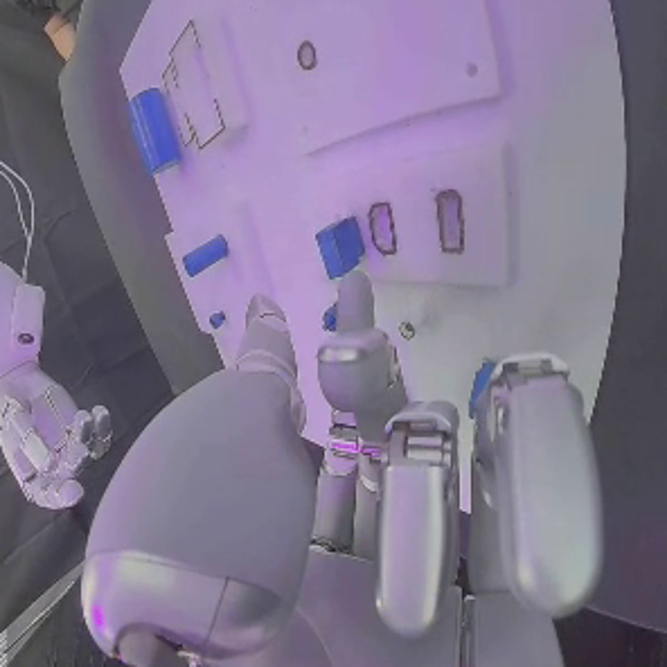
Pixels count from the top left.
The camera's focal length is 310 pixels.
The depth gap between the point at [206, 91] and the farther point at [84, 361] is 27 inches.
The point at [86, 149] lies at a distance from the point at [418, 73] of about 24 inches.
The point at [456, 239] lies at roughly 5 inches from the camera.
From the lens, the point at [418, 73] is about 5 inches away.
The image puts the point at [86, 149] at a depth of 17 inches.
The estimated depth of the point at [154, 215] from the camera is 14 inches.
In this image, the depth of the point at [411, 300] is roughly 7 inches.
